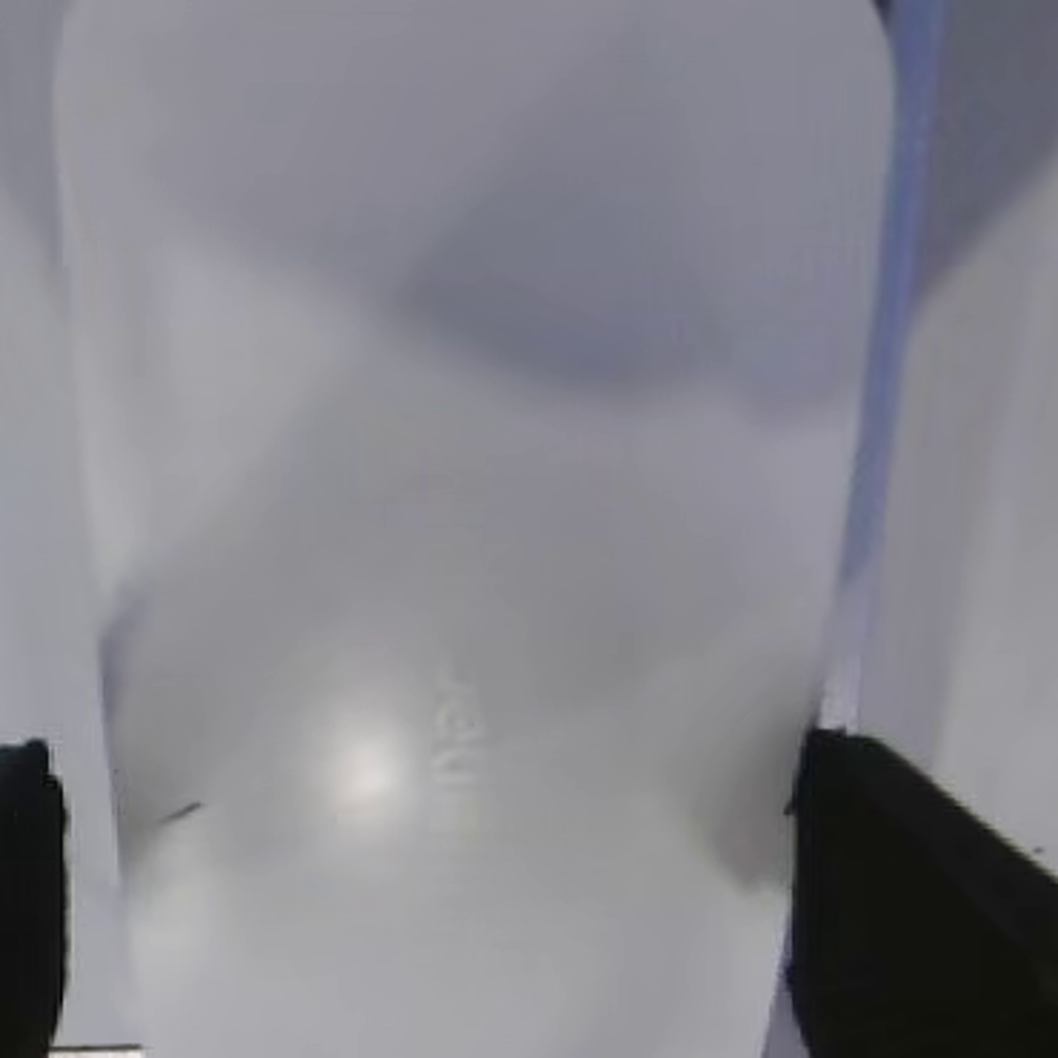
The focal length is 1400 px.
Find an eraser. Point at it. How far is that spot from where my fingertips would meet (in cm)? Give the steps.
Where the fingertips would meet: pixel (422, 828), depth: about 12.1 cm
Eraser: pixel (458, 559), depth: about 11.3 cm
Ahead = object depth - fingertip depth = 11.3 - 12.1 = -0.8 cm
Right of the fingertips: about 0.3 cm
Down from the fingertips: about -2.3 cm
Straight-line distance = sqrt(ahead^2 + right^2 + down^2) = sqrt((-0.8)^2 + 0.3^2 + (-2.3)^2) = 2.5 cm
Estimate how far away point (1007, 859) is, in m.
0.096
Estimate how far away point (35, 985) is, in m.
0.111
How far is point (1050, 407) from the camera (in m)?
0.154
